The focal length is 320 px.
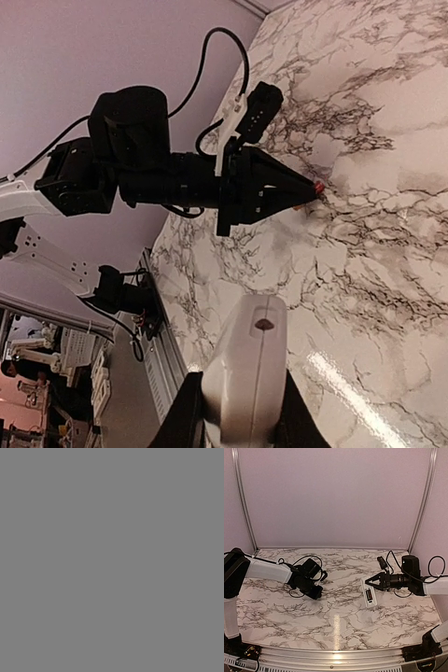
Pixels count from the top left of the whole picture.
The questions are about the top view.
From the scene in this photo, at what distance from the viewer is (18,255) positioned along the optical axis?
45.2cm

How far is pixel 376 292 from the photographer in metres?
0.238

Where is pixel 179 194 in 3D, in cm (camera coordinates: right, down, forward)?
(-4.5, -2.9, 31.7)

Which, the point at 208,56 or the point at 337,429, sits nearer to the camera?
the point at 337,429

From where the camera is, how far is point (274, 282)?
35.7cm

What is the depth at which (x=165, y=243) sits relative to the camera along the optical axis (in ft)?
2.422

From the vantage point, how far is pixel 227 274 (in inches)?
17.60

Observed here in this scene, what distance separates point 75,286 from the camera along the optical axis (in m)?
0.561

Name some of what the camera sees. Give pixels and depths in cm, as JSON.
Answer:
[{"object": "white remote control", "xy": [249, 368], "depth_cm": 7.0}]

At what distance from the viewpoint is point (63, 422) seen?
2.713 meters

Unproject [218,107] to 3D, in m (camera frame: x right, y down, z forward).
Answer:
(-0.013, -0.280, 0.744)

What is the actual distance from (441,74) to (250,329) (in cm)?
29.7

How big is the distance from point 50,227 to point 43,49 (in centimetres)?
45.4

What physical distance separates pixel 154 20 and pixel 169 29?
45mm

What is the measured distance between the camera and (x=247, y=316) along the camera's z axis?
8.7cm

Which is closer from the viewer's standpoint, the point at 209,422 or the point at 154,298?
the point at 209,422

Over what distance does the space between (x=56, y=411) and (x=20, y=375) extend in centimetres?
57.1

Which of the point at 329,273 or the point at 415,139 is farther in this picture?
the point at 329,273
